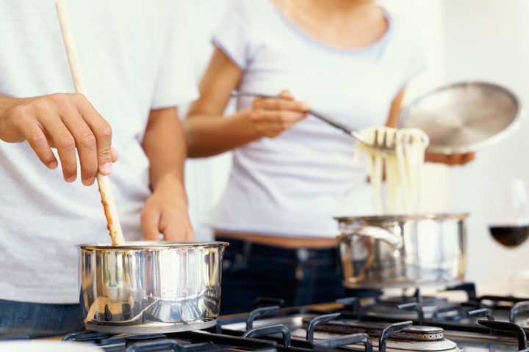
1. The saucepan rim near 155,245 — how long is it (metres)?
0.203 metres
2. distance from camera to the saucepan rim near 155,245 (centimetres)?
122.1 centimetres
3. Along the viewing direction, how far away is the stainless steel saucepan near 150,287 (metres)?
1.115 metres
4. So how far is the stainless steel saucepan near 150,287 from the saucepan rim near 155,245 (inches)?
4.5 inches
